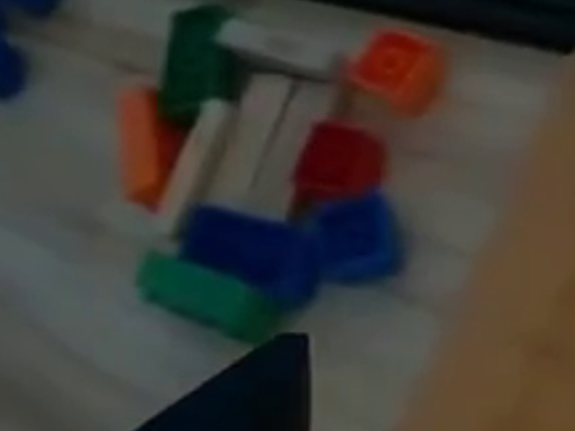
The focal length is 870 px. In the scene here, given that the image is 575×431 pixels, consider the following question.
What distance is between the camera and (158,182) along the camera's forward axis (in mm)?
435

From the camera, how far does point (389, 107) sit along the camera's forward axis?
1.347ft

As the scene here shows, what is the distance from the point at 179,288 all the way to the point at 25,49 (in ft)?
0.849

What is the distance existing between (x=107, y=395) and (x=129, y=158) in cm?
11.8

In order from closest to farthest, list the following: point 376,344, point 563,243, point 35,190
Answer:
point 563,243 → point 376,344 → point 35,190

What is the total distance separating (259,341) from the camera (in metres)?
0.394

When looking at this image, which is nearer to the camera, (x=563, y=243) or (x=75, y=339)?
(x=563, y=243)

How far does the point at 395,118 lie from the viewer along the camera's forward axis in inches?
16.33

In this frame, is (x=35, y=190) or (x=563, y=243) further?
(x=35, y=190)

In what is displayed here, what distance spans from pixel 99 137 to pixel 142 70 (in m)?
0.046

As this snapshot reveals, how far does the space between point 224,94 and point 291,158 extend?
61 millimetres

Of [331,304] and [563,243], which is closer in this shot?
[563,243]

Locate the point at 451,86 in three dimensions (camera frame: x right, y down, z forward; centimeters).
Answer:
(7.8, -6.1, 40.6)

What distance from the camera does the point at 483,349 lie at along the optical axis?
0.324 metres

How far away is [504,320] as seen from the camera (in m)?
0.332

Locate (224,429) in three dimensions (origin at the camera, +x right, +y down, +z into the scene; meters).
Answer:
(-0.005, 0.019, 0.079)

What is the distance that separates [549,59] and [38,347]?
0.300m

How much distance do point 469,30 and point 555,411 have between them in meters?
0.185

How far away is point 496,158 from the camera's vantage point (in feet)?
1.242

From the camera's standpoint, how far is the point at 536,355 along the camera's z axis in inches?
13.26

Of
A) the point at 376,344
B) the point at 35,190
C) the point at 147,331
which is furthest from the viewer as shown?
the point at 35,190

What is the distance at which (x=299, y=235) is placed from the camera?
387 mm

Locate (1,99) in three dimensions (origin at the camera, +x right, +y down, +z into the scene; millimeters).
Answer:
(-178, -73, 571)
